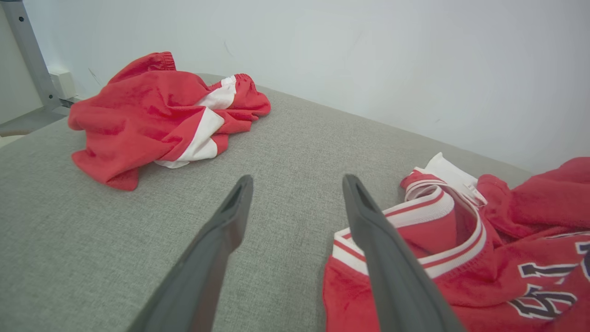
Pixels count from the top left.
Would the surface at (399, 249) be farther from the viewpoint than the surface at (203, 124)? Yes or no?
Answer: no
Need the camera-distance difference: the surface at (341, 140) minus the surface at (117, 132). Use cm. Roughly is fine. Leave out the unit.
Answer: 13
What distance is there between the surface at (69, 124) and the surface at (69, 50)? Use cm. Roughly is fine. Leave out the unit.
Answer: 75
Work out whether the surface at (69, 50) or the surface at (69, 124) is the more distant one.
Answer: surface at (69, 50)
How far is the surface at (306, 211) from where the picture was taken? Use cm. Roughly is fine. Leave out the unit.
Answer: 21
